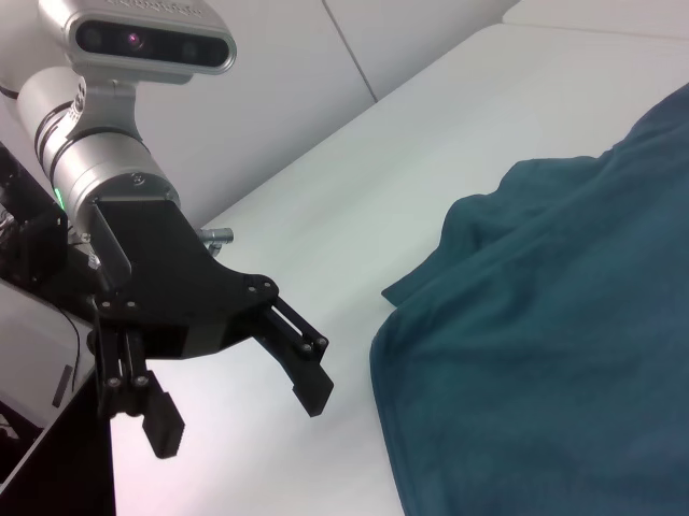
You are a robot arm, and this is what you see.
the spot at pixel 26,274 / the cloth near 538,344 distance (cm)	143.1
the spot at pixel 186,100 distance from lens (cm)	75.5
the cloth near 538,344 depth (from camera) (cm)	37.9
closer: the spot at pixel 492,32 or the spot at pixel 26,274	spot at pixel 492,32
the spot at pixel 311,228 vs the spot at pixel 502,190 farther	spot at pixel 311,228
